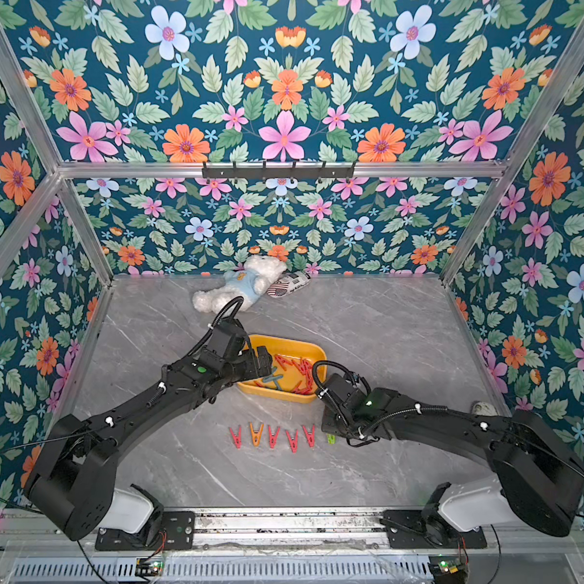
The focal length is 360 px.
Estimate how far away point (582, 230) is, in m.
0.753
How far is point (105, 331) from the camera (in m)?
1.095
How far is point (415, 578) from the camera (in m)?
0.699
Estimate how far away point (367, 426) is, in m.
0.620
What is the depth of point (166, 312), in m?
1.136
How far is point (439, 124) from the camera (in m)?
0.876
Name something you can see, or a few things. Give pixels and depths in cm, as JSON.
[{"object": "orange clothespin", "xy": [256, 434], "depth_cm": 87.4}, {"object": "small printed pouch", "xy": [287, 283], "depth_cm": 116.2}, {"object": "aluminium front rail", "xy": [215, 532], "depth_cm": 76.4}, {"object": "black hook rail", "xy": [264, 173], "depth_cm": 93.9}]
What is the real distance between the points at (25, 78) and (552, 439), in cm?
117.7
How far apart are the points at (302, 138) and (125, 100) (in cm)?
42.8
